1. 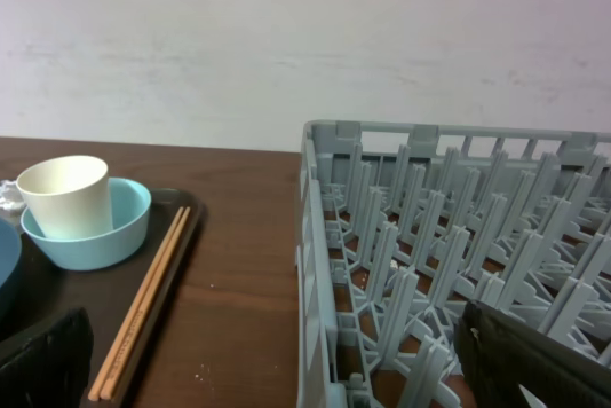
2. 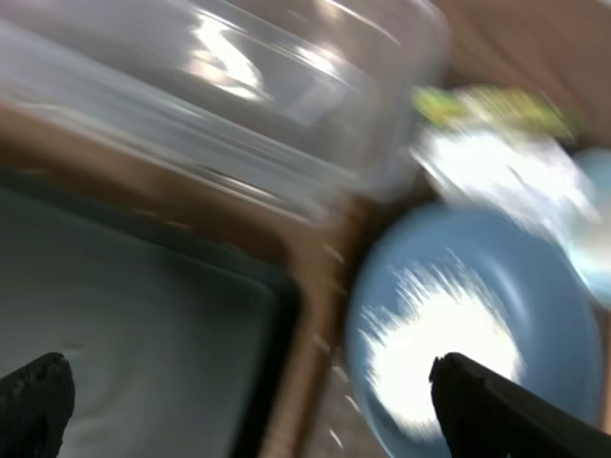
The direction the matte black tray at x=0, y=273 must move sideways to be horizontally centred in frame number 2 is right.
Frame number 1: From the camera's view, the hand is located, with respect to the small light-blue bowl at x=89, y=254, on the right.
